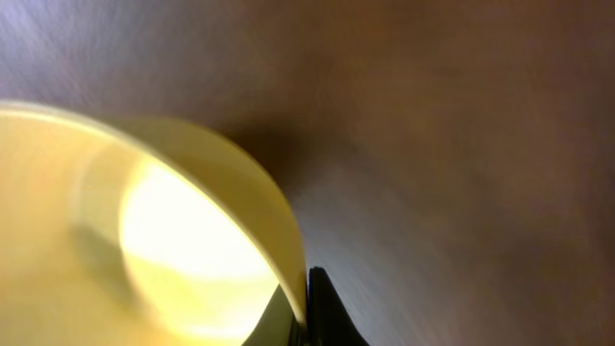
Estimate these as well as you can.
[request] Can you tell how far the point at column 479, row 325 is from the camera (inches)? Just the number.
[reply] 7
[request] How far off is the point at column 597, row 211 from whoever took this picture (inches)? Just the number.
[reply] 6
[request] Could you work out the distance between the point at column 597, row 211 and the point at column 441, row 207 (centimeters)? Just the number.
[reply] 7
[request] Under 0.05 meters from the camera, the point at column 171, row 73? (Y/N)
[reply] N.
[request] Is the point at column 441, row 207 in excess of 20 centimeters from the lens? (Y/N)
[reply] N.
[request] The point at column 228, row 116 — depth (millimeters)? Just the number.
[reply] 135
